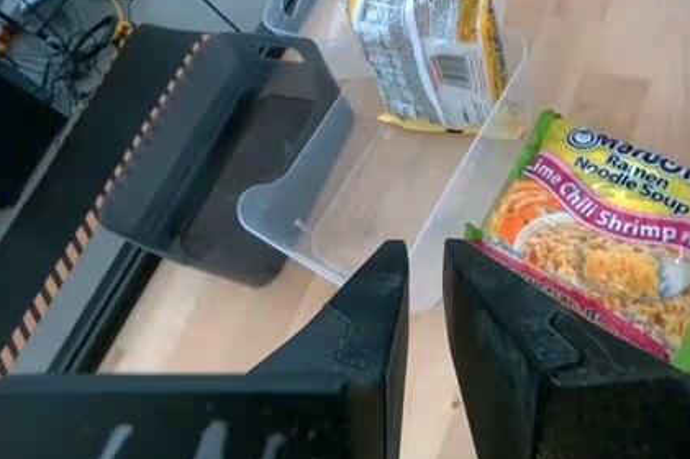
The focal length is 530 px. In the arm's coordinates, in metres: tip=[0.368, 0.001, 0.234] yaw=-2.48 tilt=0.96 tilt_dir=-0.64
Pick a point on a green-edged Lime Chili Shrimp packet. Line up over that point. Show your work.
Green-edged Lime Chili Shrimp packet: at (615, 228)
Going straight down, the gripper lands at: (551, 423)
Gap right in the image ≈ 0.055 m
Gap up in the image ≈ 0.094 m
Image right, in the arm's axes = (cos(yaw), sin(yaw)) = (cos(-2.48), sin(-2.48)) = (-0.789, -0.614)
Image up, in the arm's axes = (-sin(yaw), cos(yaw)) = (0.614, -0.789)
Move = gap right × image right + gap up × image up = 0.055 × (-0.789, -0.614) + 0.094 × (0.614, -0.789) = (0.014, -0.108) m
Goal = tip + move = (0.368, 0.001) + (0.014, -0.108) = (0.382, -0.107) m
Length of the move = √(0.014² + (-0.108)²) = 0.109 m
Lined up already (within 0.02 m)? 0.109 ≥ 0.02, so no
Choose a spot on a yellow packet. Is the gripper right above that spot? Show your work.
Yellow packet: at (426, 33)
Going straight down, the gripper lands at: (551, 423)
Gap right in the image ≈ -0.030 m
Gap up in the image ≈ 0.214 m
Image right, in the arm's axes = (cos(yaw), sin(yaw)) = (cos(-2.48), sin(-2.48)) = (-0.789, -0.614)
Image up, in the arm's axes = (-sin(yaw), cos(yaw)) = (0.614, -0.789)
Move = gap right × image right + gap up × image up = -0.030 × (-0.789, -0.614) + 0.214 × (0.614, -0.789) = (0.155, -0.150) m
Goal = tip + move = (0.368, 0.001) + (0.155, -0.150) = (0.523, -0.149) m
Length of the move = √(0.155² + (-0.150)²) = 0.216 m
Lined up (within 0.02 m)? 0.216 ≥ 0.02, so no
